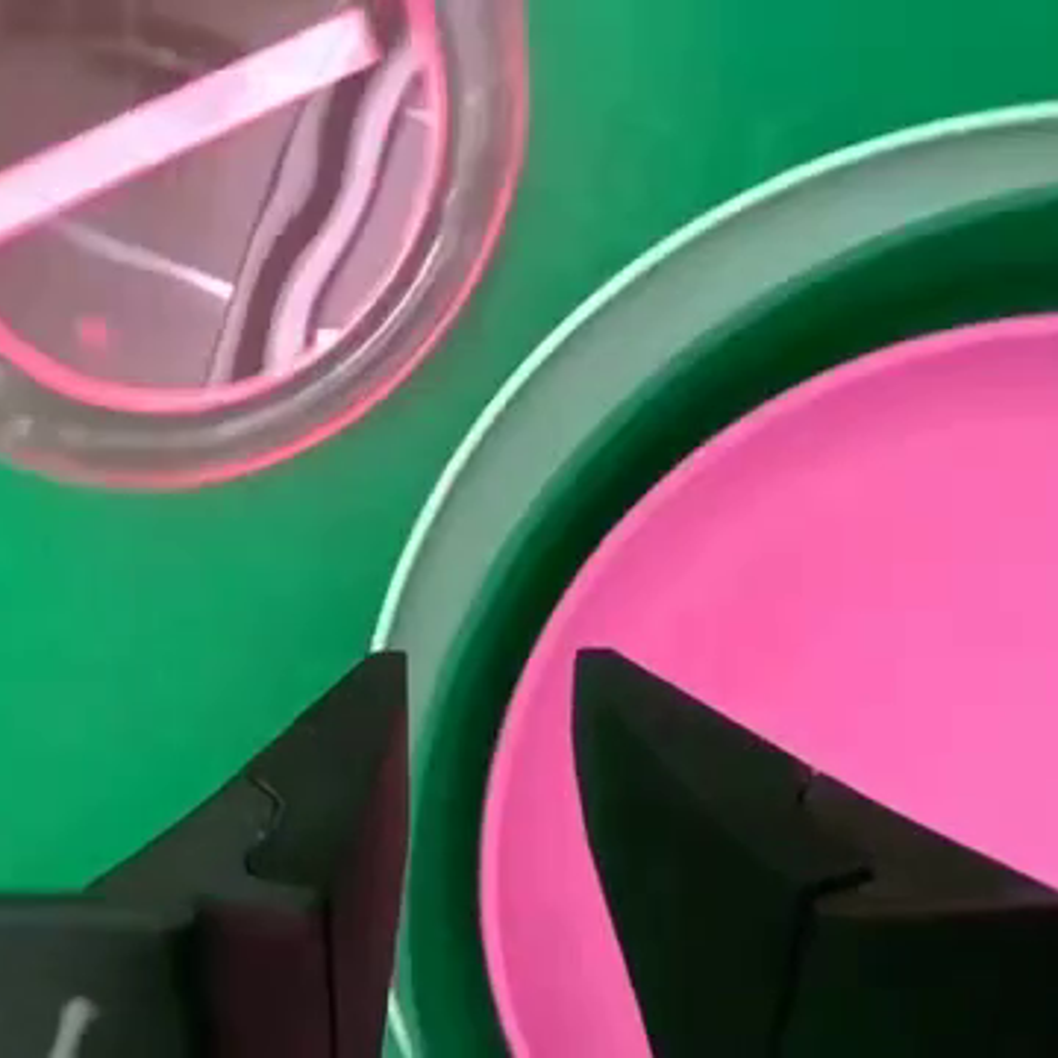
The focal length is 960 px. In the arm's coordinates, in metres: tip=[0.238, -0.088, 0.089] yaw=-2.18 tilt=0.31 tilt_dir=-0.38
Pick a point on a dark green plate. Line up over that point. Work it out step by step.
Dark green plate: pixel (459, 662)
Going straight down, the gripper lands at: (477, 610)
Gap right in the picture ≈ -0.003 m
Gap up in the picture ≈ -0.011 m
Picture right, in the arm's axes = (cos(yaw), sin(yaw)) = (cos(-2.18), sin(-2.18)) = (-0.572, -0.820)
Picture up, in the arm's axes = (-sin(yaw), cos(yaw)) = (0.820, -0.572)
Move = gap right × picture right + gap up × picture up = -0.003 × (-0.572, -0.820) + (-0.011) × (0.820, -0.572) = (-0.007, 0.009) m
Target = tip + move = (0.238, -0.088) + (-0.007, 0.009) = (0.231, -0.079) m
Distance to move = √((-0.007)² + 0.009²) = 0.011 m
Lined up before moving (within 0.02 m)? 0.011 < 0.02, so yes
